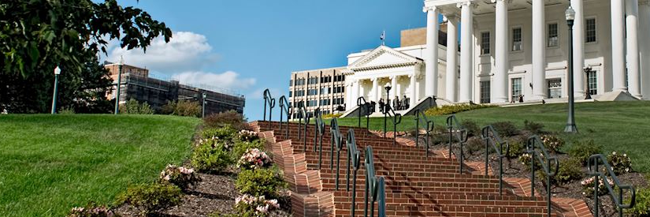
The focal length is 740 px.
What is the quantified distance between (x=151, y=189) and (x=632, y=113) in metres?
26.4

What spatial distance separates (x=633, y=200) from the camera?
7239mm

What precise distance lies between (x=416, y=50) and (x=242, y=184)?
6451 cm

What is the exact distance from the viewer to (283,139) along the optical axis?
1430 centimetres

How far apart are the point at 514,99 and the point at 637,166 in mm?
40439

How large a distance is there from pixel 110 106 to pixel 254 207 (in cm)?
5141

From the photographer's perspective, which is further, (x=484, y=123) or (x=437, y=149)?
(x=484, y=123)

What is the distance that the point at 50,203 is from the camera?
891 cm

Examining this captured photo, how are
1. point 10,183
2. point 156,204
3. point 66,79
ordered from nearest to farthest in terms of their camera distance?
point 66,79 → point 156,204 → point 10,183

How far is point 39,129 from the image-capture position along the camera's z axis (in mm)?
16247

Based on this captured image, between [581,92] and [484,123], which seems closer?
[484,123]

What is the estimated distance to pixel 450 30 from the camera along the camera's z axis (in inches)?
2161

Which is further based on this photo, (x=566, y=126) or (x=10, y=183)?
(x=566, y=126)

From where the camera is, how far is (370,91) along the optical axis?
69005mm

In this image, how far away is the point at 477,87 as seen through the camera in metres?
53.5

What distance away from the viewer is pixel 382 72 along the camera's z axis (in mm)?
66025

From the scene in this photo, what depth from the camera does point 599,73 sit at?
53677 mm

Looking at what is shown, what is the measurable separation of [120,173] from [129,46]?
5.22m

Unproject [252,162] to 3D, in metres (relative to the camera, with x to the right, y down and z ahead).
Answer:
(-1.07, 0.83, 11.42)

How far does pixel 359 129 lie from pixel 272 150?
2.73 metres

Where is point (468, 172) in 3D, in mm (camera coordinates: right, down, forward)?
(2396, 1060, 12014)

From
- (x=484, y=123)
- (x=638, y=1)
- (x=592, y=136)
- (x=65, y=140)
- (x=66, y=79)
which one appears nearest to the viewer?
(x=66, y=79)

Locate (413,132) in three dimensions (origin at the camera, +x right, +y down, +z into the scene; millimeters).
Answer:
(2178, 595, 17755)
